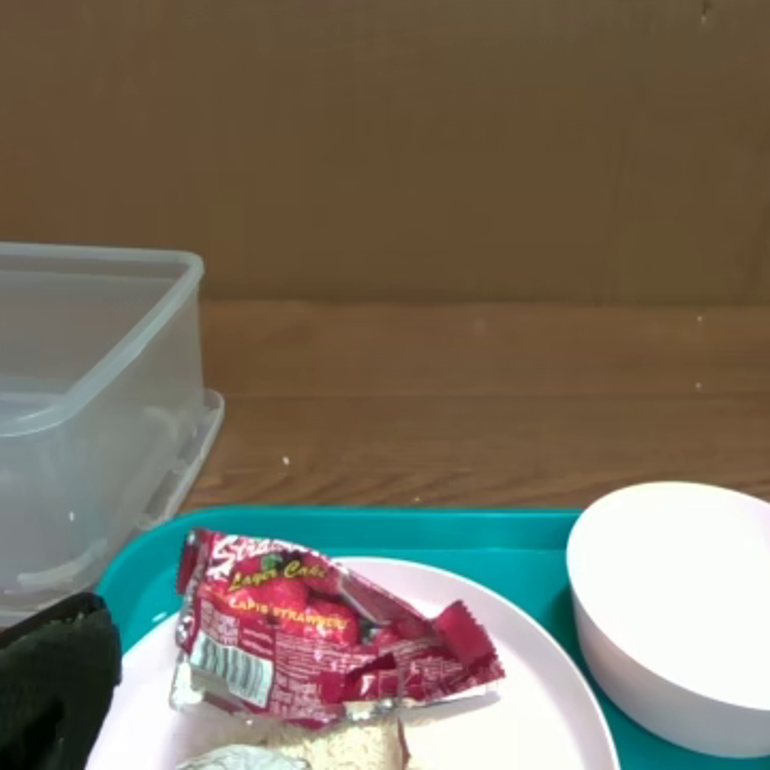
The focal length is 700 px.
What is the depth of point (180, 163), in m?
0.552
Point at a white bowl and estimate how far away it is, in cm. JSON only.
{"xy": [698, 563], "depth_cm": 32.0}
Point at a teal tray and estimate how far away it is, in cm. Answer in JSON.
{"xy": [499, 546], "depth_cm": 34.6}
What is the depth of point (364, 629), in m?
0.279
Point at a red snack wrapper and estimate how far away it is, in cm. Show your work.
Position in the image: (304, 642)
Opposite edges: (180, 614), (500, 669)
Size in the image = √((500 − 180)² + (669 − 614)²) = 325 px
Actual size ≈ 11.8 cm
Depth = focal length × actual size ÷ size in the image = 700 × 11.8 ÷ 325 = 25.4 cm
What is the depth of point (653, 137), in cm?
56.6
